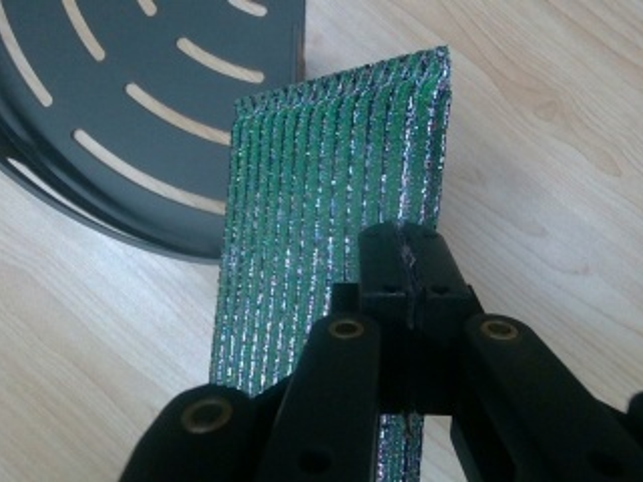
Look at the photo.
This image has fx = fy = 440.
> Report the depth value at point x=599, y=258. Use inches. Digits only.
9.6
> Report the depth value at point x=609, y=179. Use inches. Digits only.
9.7
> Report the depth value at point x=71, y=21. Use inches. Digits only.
10.5
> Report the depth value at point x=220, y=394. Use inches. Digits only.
2.4
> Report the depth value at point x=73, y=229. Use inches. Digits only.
10.3
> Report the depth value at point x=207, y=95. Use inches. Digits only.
10.2
